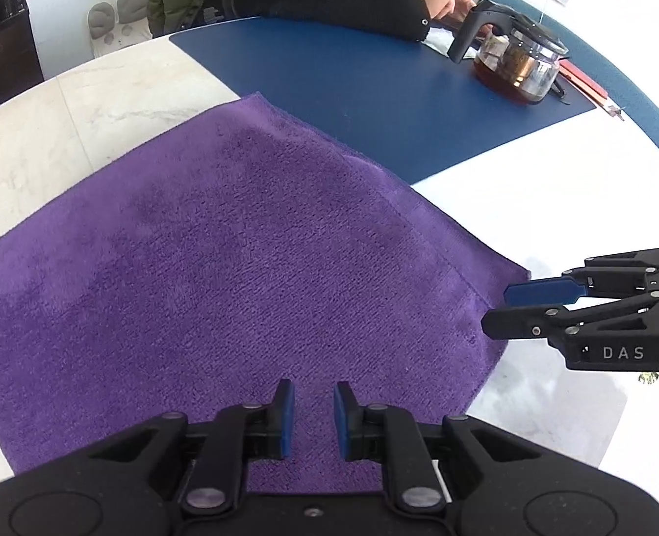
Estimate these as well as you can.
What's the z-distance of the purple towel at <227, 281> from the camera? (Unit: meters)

~0.19 m

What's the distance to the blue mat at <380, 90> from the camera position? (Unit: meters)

~0.36 m

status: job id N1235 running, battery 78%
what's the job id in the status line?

The job id is N1235.

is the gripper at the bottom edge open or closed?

It's open, with a gap between its two fingertips.

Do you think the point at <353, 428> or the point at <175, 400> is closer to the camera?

the point at <353, 428>

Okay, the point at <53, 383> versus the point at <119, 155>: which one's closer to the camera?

the point at <53, 383>

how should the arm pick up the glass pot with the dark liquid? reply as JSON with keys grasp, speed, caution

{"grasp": "by the black handle, kept upright", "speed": "slow", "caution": "glass can break and the liquid may be hot or spill"}

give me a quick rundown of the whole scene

A cloth is spread over a pale marble-look table, with a dark blue mat and a glass pot of brown liquid beyond it. A black gripper comes in from the bottom edge and another one marked DAS reaches in from the right. Someone's hand is partly visible at the top.

